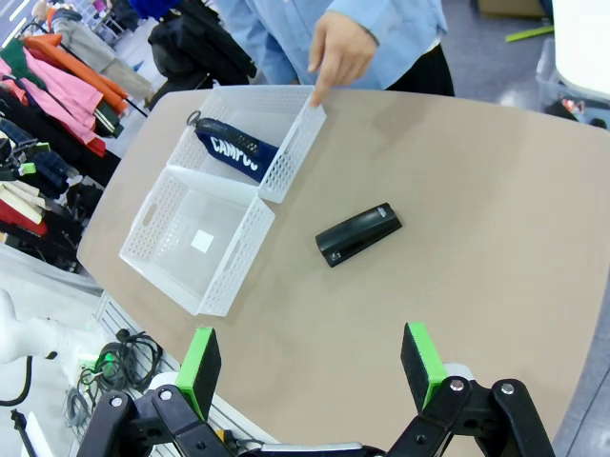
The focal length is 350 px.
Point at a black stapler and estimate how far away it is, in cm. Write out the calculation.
Pixel: (353, 235)
Edge pixels: (321, 253), (393, 212)
Size in the image = sqrt((393 - 321)^2 + (253 - 212)^2) = 83 px
True size ≈ 11.1 cm
Depth = focal length * true size / size in the image = 350 * 11.1 / 83 = 46.8 cm
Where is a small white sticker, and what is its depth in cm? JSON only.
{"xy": [202, 242], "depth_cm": 64.6}
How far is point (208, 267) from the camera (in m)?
0.615
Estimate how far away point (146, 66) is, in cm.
378.5
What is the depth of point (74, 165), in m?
1.670
